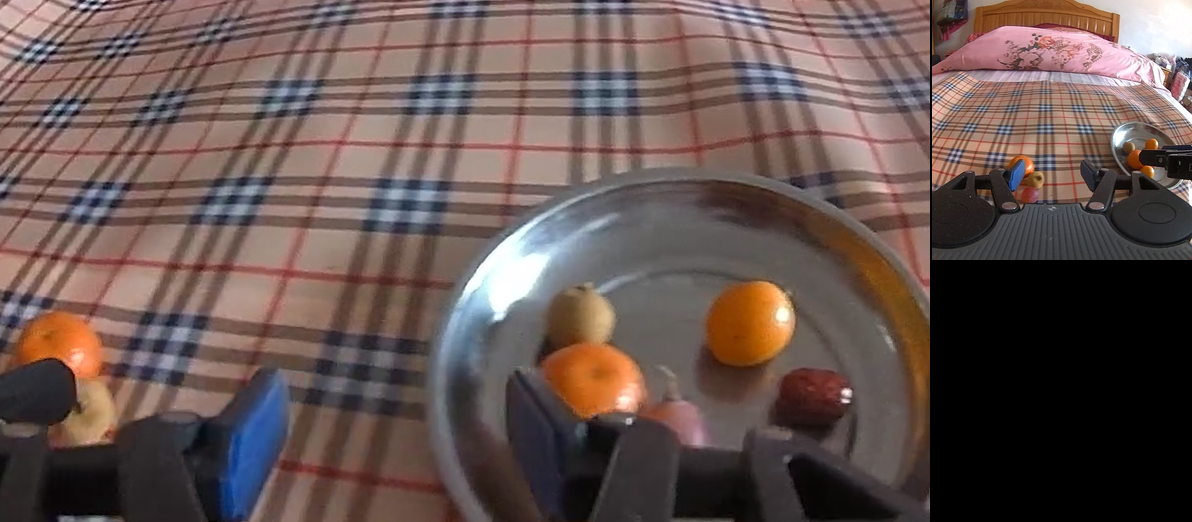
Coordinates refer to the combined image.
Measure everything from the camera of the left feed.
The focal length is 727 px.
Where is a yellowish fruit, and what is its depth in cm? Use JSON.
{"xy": [579, 315], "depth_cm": 27.8}
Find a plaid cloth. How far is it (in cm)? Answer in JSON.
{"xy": [307, 139], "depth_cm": 42.3}
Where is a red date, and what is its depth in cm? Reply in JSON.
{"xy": [813, 394], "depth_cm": 23.7}
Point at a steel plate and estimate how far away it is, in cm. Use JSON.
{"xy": [677, 255], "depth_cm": 31.0}
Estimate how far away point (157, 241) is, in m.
0.378
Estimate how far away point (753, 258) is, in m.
0.298
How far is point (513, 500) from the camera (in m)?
0.239
